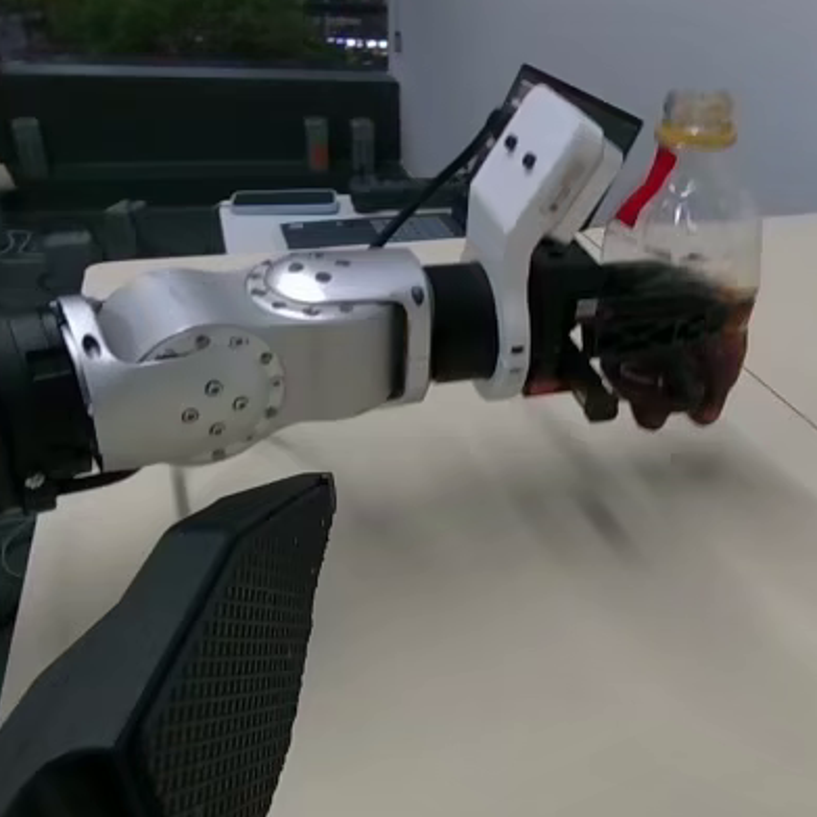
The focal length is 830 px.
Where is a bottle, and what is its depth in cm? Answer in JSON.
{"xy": [696, 232], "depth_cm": 34.7}
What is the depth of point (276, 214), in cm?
106.0
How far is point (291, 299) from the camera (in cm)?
28.7
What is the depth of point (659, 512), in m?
0.388
